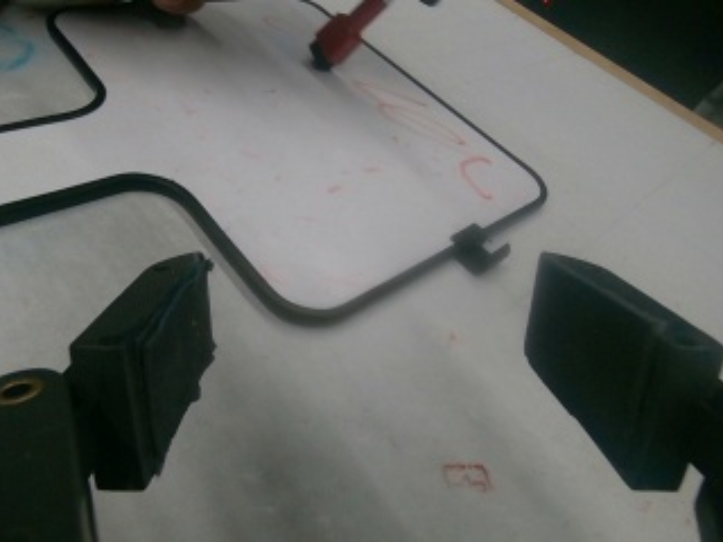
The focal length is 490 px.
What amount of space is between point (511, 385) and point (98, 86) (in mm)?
193

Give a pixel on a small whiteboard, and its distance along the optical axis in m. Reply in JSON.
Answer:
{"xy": [227, 136], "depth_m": 0.195}

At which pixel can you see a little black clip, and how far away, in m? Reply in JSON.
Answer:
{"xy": [477, 245], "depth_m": 0.195}

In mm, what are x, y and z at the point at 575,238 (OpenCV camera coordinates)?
(96, -15, 228)

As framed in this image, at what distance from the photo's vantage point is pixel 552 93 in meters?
0.331

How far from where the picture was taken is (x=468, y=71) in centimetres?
31.6

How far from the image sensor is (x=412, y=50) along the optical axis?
0.311 meters

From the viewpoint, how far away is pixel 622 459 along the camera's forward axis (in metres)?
0.078

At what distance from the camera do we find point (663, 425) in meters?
0.073

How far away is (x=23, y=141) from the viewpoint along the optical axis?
0.527 feet

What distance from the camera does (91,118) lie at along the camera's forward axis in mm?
178

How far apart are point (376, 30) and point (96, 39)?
0.172 m

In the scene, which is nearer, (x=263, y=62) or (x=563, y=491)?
(x=563, y=491)

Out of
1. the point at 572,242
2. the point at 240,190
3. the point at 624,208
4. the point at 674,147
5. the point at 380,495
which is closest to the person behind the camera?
the point at 380,495

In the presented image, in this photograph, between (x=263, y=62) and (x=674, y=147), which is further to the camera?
(x=674, y=147)

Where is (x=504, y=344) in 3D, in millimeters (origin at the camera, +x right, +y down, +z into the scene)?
(49, 25, 173)

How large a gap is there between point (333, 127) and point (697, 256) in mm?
189

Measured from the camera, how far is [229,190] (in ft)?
0.575

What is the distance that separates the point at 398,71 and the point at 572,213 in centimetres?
12.3
